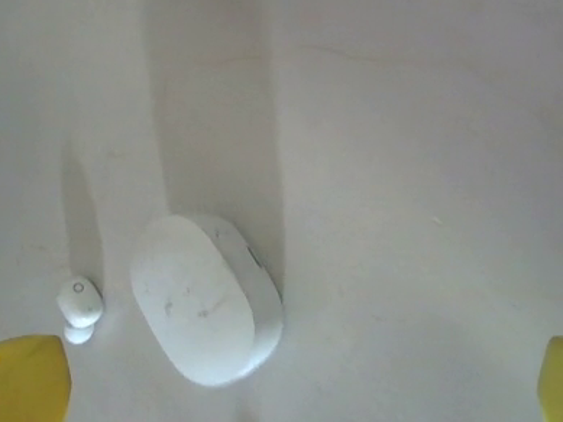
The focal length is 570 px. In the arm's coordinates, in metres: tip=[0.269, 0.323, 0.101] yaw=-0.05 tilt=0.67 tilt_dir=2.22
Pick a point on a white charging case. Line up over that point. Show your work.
White charging case: pixel (206, 295)
Where the gripper would land: (434, 280)
Error right in the image ≈ -0.067 m
Error up in the image ≈ -0.006 m
Image right, in the arm's axes = (cos(yaw), sin(yaw)) = (cos(-0.05), sin(-0.05)) = (0.999, -0.050)
Image up, in the arm's axes = (-sin(yaw), cos(yaw)) = (0.050, 0.999)
Move = error right · image right + error up · image up = -0.067 · (0.999, -0.050) + (-0.006) · (0.050, 0.999) = (-0.067, -0.003) m
Target = tip + move = (0.269, 0.323) + (-0.067, -0.003) = (0.202, 0.320) m
Length of the move = √((-0.067)² + (-0.003)²) = 0.067 m
Lined up already (within 0.02 m)? 0.067 ≥ 0.02, so no
